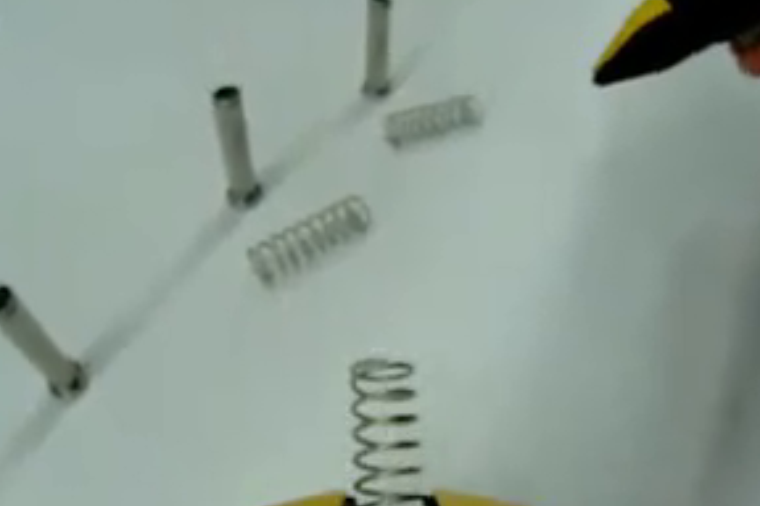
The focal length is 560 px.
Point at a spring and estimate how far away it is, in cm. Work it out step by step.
Location: (341, 222)
Opposite edges: (253, 270), (367, 209)
Apparent span = √((367 − 253)² + (270 − 209)²) = 129 px
Physical span ≈ 5.6 cm
Depth = focal length × physical span / apparent span = 560 × 5.6 / 129 = 24.3 cm
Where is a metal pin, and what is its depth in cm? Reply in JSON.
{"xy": [64, 378], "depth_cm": 17.9}
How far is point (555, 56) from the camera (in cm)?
34.8
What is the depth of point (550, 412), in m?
0.192
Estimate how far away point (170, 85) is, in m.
0.313
